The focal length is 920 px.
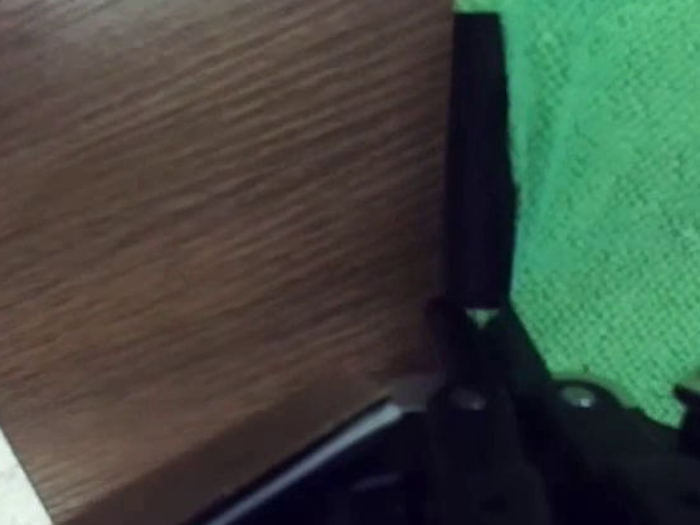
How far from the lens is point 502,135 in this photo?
0.548 feet

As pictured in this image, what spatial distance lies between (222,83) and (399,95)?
3.7cm

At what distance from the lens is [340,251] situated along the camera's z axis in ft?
0.658

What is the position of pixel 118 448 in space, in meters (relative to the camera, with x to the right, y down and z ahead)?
(-0.054, 0.044, 0.216)

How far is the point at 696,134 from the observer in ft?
0.622

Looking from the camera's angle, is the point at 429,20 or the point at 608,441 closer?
the point at 608,441

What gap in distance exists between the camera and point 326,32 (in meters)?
0.189

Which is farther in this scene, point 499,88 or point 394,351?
point 394,351

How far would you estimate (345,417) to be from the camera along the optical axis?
0.401 feet

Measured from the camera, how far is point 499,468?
10.6 cm

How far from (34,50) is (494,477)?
0.140 m

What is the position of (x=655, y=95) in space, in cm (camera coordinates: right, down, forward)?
(6.2, -3.4, 18.8)

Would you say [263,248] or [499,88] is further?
[263,248]

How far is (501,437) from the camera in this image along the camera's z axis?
0.113 m

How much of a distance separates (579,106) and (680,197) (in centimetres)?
2.9

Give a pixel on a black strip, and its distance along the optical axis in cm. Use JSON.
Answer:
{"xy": [480, 160], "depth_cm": 16.4}

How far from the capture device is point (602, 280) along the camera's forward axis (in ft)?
0.646

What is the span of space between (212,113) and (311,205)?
2.9 centimetres
